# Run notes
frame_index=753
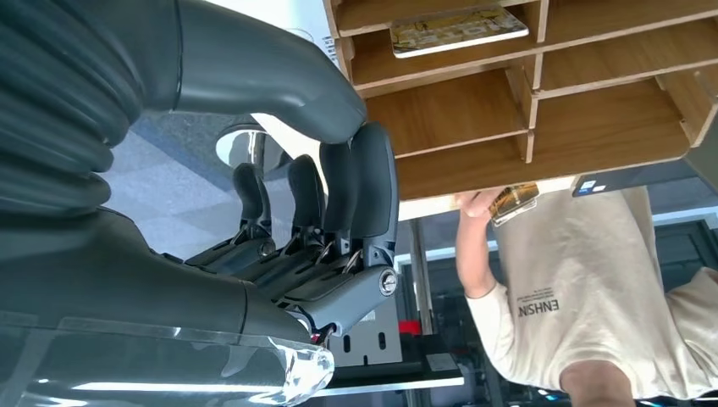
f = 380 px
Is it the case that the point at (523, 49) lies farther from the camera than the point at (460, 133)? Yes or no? no
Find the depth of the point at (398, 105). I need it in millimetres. 240
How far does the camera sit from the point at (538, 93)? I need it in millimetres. 197
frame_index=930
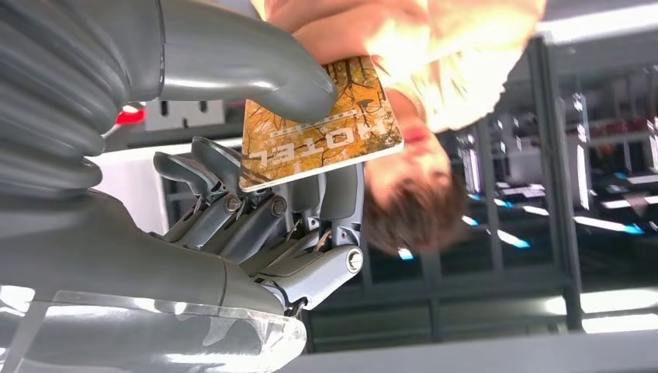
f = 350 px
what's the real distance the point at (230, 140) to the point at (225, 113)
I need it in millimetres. 78
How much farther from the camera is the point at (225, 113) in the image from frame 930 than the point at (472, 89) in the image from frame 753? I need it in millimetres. 667
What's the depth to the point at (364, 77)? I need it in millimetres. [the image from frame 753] 193
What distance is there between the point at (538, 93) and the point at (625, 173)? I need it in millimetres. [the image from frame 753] 470
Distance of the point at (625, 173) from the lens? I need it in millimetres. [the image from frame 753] 557
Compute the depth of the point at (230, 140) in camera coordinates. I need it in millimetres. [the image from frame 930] 881
